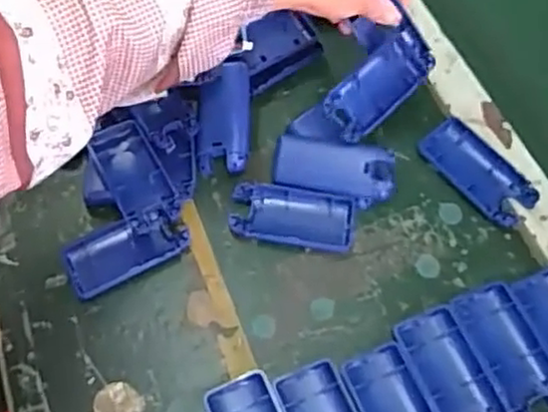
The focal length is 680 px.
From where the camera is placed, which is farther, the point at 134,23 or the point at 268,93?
the point at 268,93

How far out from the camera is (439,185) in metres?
0.565

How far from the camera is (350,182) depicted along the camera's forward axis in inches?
21.20

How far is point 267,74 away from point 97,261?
8.35 inches

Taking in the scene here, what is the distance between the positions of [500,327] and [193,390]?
221 mm

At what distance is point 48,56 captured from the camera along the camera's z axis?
1.178ft

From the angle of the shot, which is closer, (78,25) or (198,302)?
(78,25)

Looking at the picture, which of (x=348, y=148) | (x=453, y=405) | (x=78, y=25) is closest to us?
(x=78, y=25)

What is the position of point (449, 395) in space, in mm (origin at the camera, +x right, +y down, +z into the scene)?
(117, 126, 491)

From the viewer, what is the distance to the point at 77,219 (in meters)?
0.539

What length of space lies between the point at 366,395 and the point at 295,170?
17.3 cm

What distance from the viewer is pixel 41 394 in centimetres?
48.4

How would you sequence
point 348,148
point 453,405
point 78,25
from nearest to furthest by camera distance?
point 78,25 < point 453,405 < point 348,148

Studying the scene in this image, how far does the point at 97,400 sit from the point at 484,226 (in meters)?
0.315

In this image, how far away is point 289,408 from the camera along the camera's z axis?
48.2 centimetres

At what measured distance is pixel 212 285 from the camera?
52.0cm

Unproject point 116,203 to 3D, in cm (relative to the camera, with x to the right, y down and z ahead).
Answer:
(-12.4, -0.3, 53.1)

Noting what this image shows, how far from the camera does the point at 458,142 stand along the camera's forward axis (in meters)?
0.572

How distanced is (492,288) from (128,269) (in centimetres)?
26.6

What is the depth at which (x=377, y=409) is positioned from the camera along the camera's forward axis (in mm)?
484

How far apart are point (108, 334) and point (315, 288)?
0.510 feet

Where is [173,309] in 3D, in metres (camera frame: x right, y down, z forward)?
(-0.074, 0.075, 0.511)
